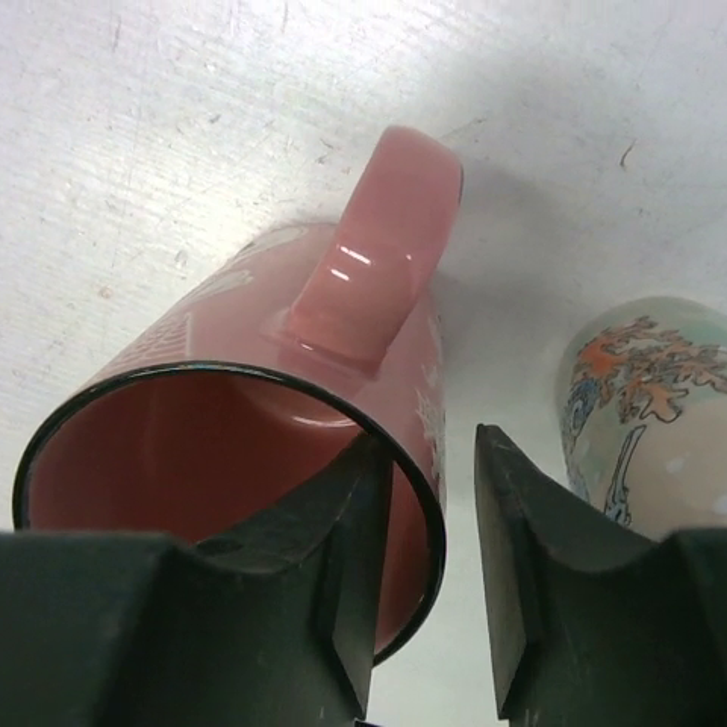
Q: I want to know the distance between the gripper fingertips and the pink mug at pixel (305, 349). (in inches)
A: About 2.0 in.
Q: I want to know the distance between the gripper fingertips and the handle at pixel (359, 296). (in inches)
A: About 2.2 in.
